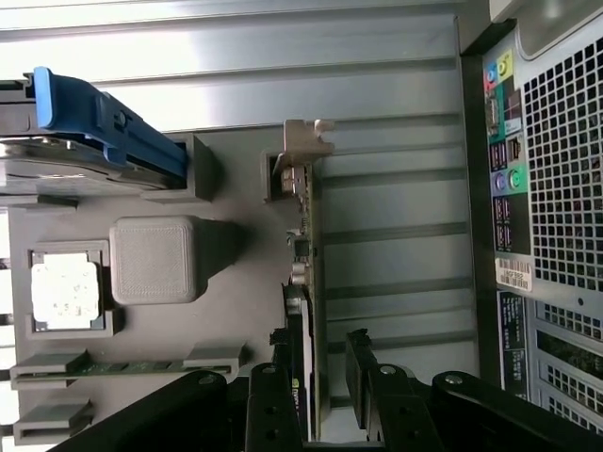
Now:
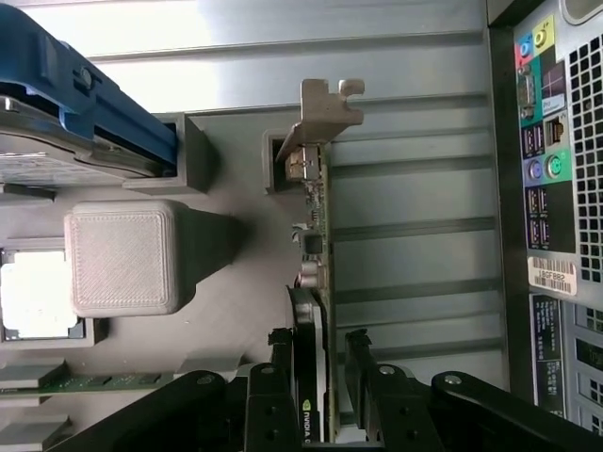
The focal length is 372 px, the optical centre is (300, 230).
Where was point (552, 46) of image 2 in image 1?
[511, 76]
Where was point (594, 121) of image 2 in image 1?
[543, 142]
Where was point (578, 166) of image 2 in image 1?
[531, 180]
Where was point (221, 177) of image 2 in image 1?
[224, 188]
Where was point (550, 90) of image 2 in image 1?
[510, 114]
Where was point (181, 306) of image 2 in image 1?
[197, 297]
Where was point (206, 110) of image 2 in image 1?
[210, 128]
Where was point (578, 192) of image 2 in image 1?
[532, 202]
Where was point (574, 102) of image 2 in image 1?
[528, 125]
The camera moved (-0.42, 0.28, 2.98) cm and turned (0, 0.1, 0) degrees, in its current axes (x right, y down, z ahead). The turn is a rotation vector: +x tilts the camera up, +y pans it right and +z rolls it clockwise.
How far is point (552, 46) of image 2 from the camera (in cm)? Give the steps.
Same point in image 1: (511, 76)
Lens distortion: small
With the camera's turn undone = (511, 76) rotated by (0, -0.1, 0) degrees = (510, 76)
Disparity in x = 510 − 552 = -42 px
Pixels from centre = 510 − 300 = 210 px
Depth = (focal length × move right − pixels from centre × move ahead) / disparity = (372 × (-0.42) − 210 × 2.98) / (-42) = (-156.24 − 625.8) / (-42) = -782.04 / (-42) = 18.6 cm
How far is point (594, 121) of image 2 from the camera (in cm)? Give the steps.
Same point in image 1: (543, 142)
Lens distortion: small
With the camera's turn undone = (543, 142) rotated by (0, -0.1, 0) degrees = (542, 142)
Disparity in x = 542 − 594 = -52 px
Pixels from centre = 542 − 300 = 242 px
Depth = (focal length × move right − pixels from centre × move ahead) / disparity = (372 × (-0.42) − 242 × 2.98) / (-52) = (-156.24 − 721.16) / (-52) = -877.4 / (-52) = 16.9 cm
